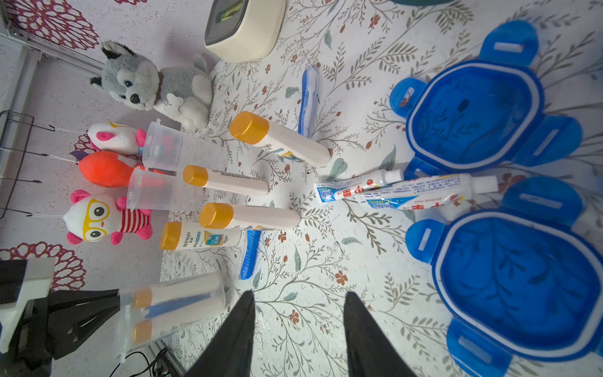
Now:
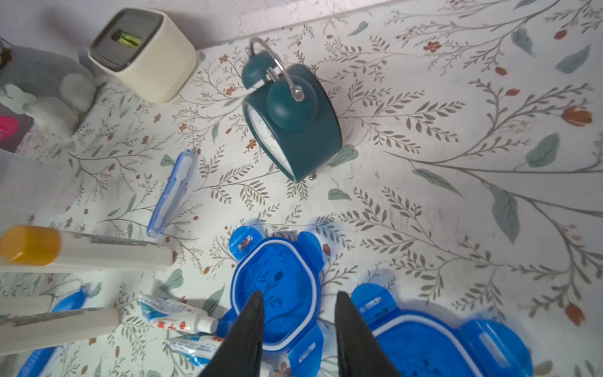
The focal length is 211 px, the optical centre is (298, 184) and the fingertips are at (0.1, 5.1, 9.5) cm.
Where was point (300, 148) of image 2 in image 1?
out of view
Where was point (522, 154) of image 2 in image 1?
out of view
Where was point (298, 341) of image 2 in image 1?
[524, 141]
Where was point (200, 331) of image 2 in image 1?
[389, 183]
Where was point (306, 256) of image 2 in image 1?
[502, 64]
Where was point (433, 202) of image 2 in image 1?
out of view
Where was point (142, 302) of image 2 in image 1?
[320, 188]
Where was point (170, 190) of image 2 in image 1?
[306, 102]
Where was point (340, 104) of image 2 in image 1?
out of view
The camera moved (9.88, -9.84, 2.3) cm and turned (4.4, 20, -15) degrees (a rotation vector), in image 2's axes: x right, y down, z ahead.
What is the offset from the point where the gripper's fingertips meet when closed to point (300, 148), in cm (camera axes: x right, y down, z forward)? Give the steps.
In image 1: out of view, so can't triangulate
Depth by eye ≈ 16.9 cm
Right of the camera ≈ 0.1 cm
Down from the camera ≈ -2.7 cm
From the fingertips = (right, down, depth) - fingertips = (0.1, -2.7, 16.9) - (0.1, 5.1, 9.5) = (0.0, -7.8, 7.4) cm
If I closed now, would that point be between the fingertips? no
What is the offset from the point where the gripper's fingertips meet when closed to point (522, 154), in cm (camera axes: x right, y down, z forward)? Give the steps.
In image 1: out of view, so can't triangulate
Depth by eye ≈ 16.6 cm
Right of the camera ≈ 17.6 cm
Down from the camera ≈ -2.2 cm
From the fingertips = (right, down, depth) - fingertips = (17.6, -2.2, 16.6) - (0.1, 5.1, 9.5) = (17.5, -7.3, 7.1) cm
If I closed now, would that point be between the fingertips? no
